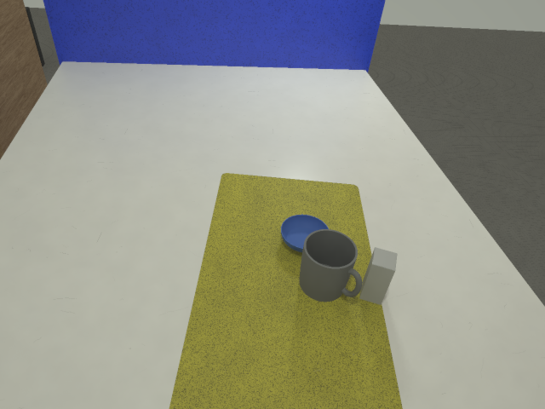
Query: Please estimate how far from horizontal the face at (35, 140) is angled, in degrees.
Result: 0°.
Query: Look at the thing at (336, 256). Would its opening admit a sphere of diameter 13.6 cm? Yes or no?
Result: No.
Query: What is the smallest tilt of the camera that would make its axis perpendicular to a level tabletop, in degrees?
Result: 50°.
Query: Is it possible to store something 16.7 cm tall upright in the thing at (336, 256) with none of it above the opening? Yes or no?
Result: No.
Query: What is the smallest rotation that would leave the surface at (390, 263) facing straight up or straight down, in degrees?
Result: 1°.
